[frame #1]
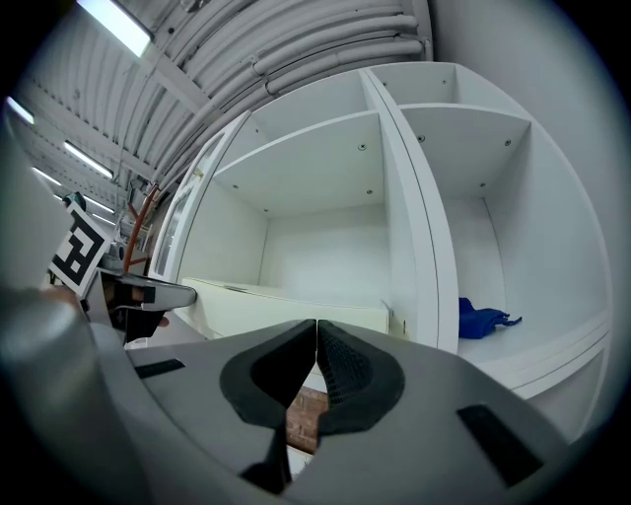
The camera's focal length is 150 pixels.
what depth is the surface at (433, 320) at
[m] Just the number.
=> 0.080
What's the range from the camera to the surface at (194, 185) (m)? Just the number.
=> 0.315
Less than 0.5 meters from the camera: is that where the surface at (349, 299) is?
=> yes
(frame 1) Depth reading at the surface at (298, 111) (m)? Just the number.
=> 0.394
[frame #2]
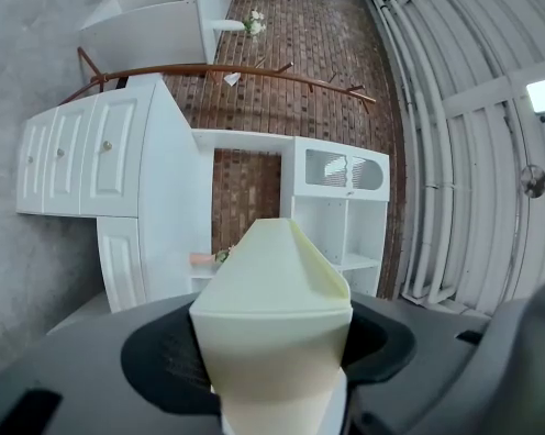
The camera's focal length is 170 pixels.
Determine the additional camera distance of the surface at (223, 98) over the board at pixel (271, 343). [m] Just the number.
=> 0.905
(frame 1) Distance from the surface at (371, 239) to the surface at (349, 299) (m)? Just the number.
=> 0.153
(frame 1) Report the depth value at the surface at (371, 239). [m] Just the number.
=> 0.357
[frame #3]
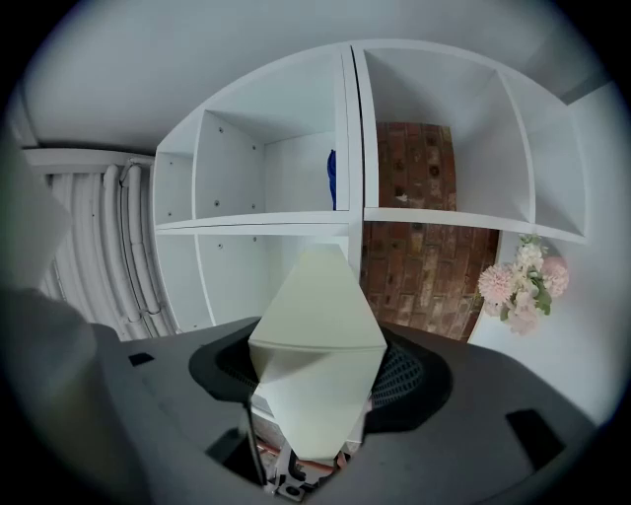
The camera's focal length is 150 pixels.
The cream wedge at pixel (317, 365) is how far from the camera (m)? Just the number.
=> 0.058
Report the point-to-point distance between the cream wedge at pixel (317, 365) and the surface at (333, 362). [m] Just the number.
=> 0.008
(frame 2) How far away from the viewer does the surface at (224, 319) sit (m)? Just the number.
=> 0.069
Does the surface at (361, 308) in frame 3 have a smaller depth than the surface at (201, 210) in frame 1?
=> yes
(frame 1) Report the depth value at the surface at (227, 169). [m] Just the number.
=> 0.290
